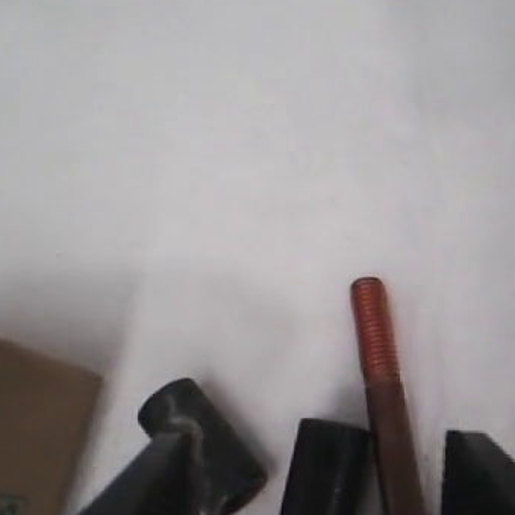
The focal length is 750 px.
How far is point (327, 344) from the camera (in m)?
0.206
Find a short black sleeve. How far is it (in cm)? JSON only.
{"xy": [324, 494], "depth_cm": 18.0}
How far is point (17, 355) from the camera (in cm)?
17.9
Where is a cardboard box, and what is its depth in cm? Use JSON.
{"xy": [0, 474], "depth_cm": 18.0}
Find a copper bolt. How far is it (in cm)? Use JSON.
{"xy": [390, 429], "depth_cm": 18.6}
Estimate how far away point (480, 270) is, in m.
0.202
